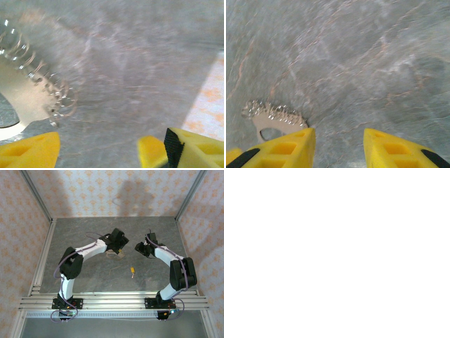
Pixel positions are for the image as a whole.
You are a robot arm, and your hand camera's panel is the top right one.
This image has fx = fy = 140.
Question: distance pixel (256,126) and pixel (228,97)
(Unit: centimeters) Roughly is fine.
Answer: ~13 cm

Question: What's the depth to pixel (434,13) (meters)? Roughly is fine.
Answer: ~0.11 m

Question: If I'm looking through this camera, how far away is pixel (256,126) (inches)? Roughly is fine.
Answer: ~11 in

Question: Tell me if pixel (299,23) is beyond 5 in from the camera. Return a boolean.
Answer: true

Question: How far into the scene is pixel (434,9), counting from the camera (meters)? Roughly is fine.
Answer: ~0.11 m

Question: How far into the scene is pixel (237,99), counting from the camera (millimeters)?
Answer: ~301 mm

